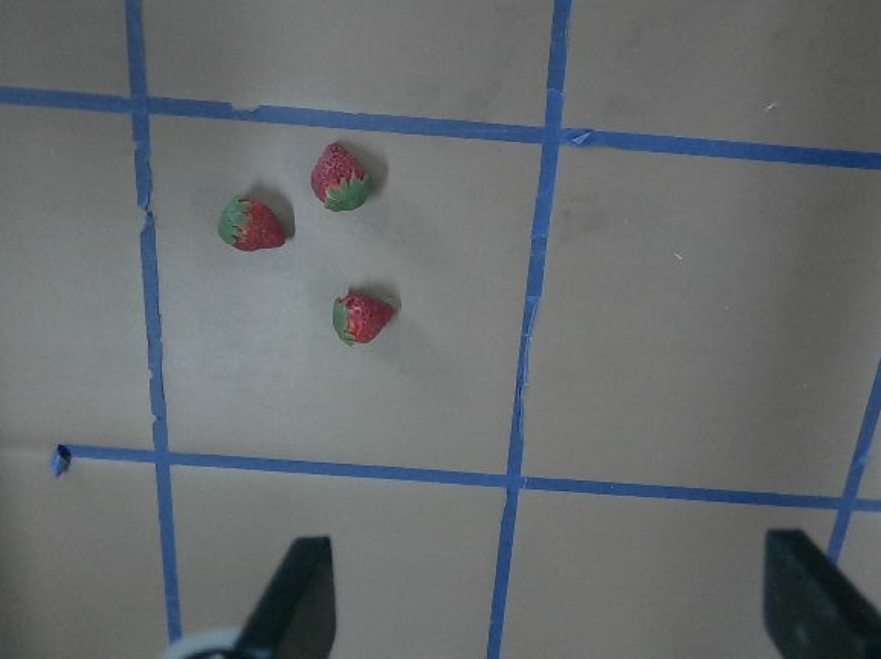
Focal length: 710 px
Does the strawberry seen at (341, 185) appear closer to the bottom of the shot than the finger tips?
Nope

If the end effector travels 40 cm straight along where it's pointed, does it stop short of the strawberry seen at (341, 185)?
Nope

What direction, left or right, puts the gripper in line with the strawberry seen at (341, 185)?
Left

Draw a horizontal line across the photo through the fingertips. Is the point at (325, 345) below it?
Nope

